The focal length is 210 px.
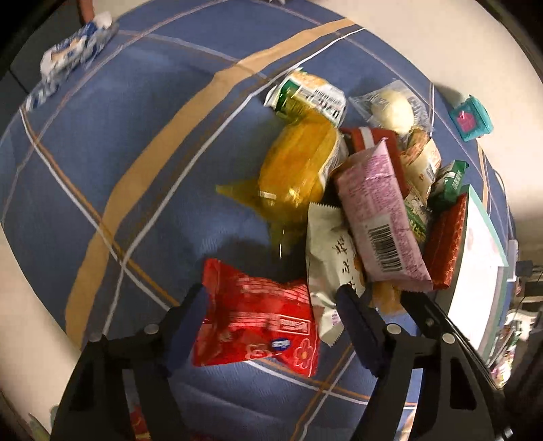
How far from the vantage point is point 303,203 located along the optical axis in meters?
0.129

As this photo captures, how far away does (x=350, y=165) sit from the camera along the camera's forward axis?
136mm

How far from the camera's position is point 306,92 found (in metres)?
0.152

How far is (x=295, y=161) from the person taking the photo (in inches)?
5.00

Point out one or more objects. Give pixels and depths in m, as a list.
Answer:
- red snack packet (256, 331): 0.110 m

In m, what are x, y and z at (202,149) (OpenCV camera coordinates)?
(-0.061, -0.074, 0.169)

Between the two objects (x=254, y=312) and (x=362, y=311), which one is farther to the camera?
(x=254, y=312)

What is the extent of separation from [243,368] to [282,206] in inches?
5.17

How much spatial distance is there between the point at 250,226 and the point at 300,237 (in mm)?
39

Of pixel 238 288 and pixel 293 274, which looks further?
pixel 293 274

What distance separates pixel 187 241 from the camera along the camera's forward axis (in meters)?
0.153

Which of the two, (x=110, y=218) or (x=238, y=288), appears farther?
(x=110, y=218)

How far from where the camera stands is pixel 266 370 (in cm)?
14.6

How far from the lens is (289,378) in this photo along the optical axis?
0.148m

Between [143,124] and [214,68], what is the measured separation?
113 millimetres

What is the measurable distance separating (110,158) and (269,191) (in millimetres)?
168

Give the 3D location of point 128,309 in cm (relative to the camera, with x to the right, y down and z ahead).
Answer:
(-11.7, 6.3, 13.5)

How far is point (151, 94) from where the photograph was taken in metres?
0.169
